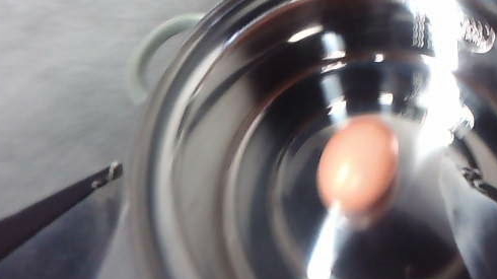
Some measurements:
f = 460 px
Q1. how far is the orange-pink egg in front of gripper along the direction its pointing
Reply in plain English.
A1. 10.8cm forward.

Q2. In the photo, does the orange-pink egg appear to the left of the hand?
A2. no

